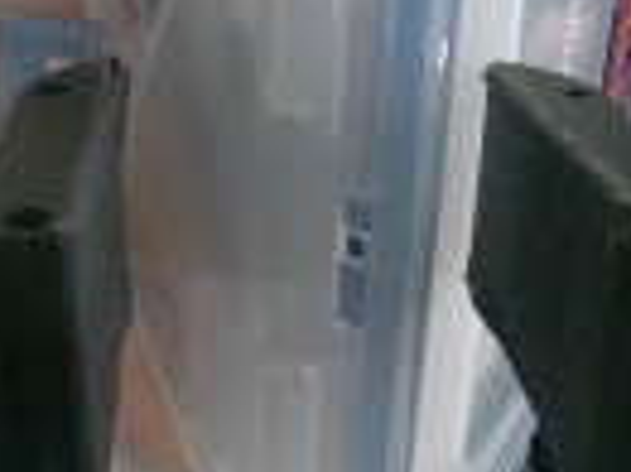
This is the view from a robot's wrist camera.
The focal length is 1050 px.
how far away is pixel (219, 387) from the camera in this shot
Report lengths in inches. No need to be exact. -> about 6in
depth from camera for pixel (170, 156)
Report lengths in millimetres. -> about 140mm
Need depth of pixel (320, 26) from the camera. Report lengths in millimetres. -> about 117mm
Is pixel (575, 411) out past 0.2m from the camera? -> no
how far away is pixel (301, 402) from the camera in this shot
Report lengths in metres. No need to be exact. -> about 0.14m
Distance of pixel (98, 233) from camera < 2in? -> no
